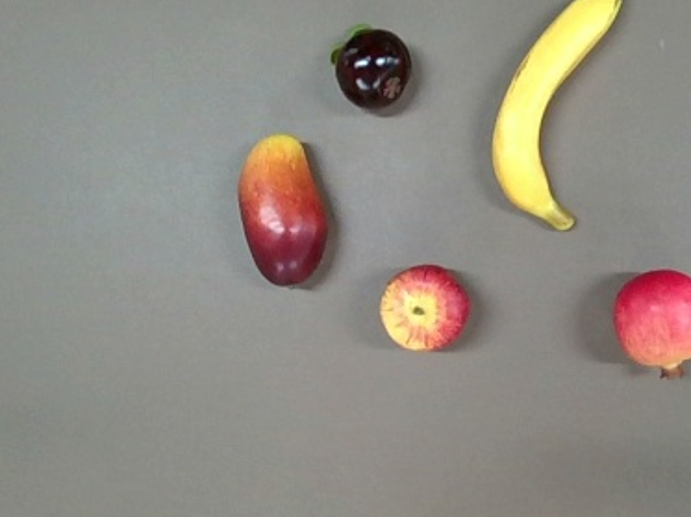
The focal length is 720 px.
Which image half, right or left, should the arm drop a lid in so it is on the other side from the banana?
Left.
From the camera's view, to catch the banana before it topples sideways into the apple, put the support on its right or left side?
Left.
